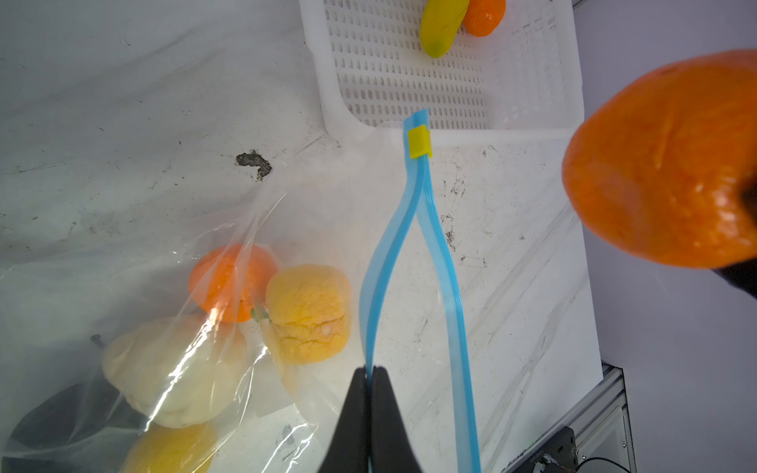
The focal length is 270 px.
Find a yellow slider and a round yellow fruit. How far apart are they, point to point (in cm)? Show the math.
Yellow slider: pixel (420, 141), depth ≈ 12.8 cm
Round yellow fruit: pixel (308, 313), depth ≈ 16.1 cm
Gap in the image plane ≈ 10.6 cm
Depth gap = 16.1 − 12.8 = 3.3 cm
Straight-line distance = √(gap in the image plane² + depth gap²) = √(10.6² + 3.3²) = 11.1 cm
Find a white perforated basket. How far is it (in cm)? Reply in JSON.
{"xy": [409, 90], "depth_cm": 33.7}
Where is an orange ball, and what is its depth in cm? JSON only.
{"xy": [663, 164], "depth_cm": 7.2}
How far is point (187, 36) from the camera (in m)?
0.234
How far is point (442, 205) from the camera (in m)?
0.362
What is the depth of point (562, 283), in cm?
48.4
